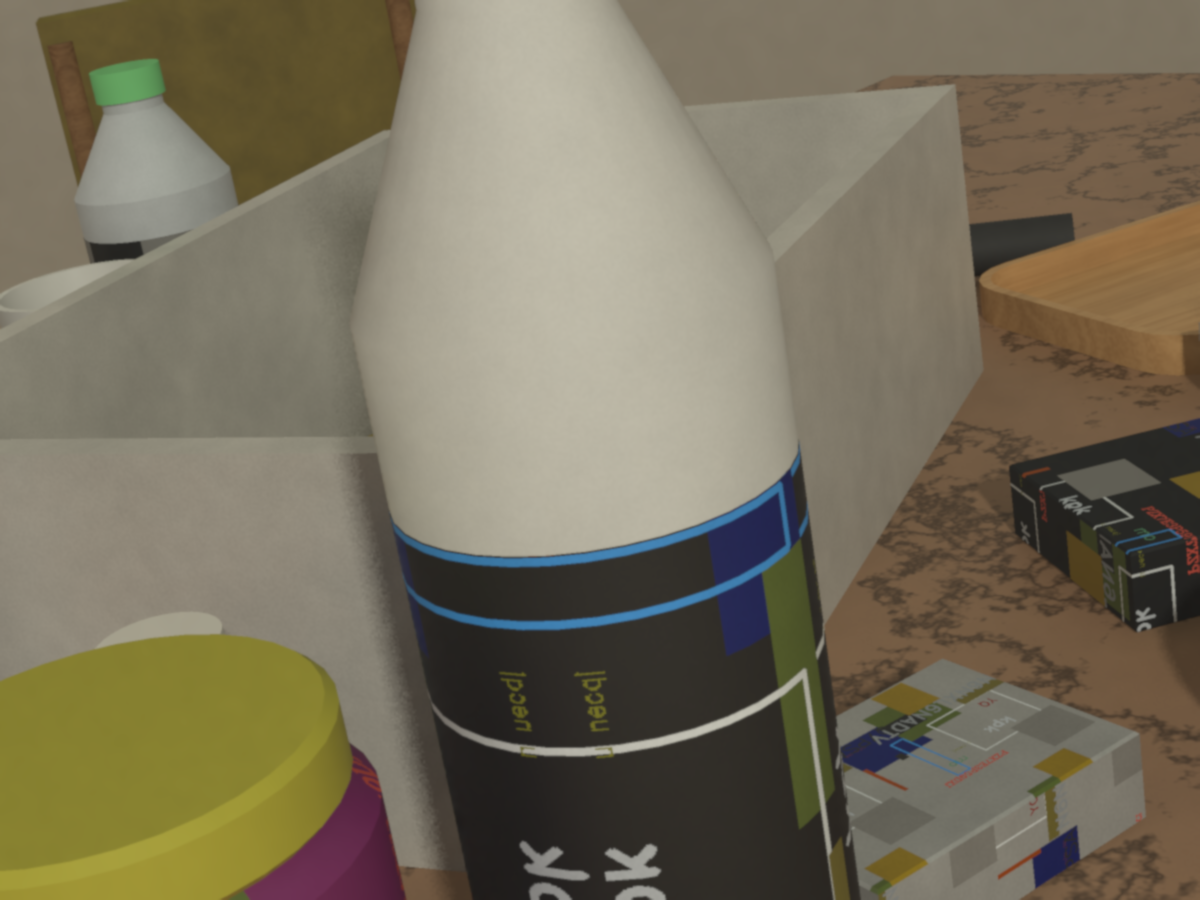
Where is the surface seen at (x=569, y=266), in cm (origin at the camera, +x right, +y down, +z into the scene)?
(-0.5, -2.9, 31.7)

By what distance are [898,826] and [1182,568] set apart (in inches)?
6.51

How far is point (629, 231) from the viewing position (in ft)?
1.048

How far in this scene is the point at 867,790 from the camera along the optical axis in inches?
18.97

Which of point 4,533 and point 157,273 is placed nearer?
point 4,533

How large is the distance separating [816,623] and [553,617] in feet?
0.183

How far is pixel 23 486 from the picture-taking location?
0.532 m

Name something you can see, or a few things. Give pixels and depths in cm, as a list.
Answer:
- box [980, 787]: 47.5 cm

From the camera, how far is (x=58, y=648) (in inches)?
21.68

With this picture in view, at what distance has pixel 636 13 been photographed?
12.211 feet

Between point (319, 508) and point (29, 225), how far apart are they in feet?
10.560

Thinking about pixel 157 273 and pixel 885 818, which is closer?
pixel 885 818

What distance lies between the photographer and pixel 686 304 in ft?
1.055

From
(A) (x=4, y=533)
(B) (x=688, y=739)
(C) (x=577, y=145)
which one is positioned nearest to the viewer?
(C) (x=577, y=145)

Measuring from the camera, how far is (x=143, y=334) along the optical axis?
71.2 cm

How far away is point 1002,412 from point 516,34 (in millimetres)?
488

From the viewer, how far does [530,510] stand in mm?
327

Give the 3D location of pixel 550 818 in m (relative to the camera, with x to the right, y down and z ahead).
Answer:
(-0.009, 0.065, 0.350)
